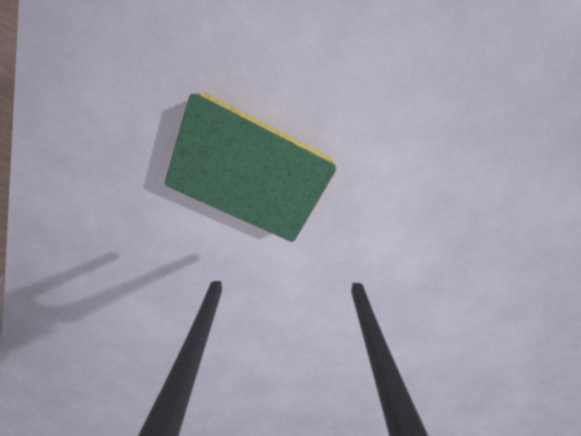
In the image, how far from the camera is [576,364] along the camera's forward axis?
28.9 cm

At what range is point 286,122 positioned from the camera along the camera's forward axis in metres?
0.194

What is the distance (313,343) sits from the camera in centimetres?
29.5

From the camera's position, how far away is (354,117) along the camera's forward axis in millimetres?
190

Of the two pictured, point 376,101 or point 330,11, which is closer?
point 330,11

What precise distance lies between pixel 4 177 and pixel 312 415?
1.550 meters

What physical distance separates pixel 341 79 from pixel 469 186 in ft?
0.421

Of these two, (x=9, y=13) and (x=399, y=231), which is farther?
(x=9, y=13)

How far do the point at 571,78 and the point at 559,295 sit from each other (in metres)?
0.192

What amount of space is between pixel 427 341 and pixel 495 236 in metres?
0.133

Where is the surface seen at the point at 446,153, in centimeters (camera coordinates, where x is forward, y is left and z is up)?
(19.8, -11.5, 4.7)

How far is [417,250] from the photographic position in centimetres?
23.6

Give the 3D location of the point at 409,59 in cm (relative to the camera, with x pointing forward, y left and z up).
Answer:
(17.3, -7.7, 10.2)

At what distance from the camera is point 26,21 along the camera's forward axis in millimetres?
174

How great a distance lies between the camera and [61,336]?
0.310 m

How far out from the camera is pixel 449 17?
0.533 feet

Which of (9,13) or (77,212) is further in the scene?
(9,13)
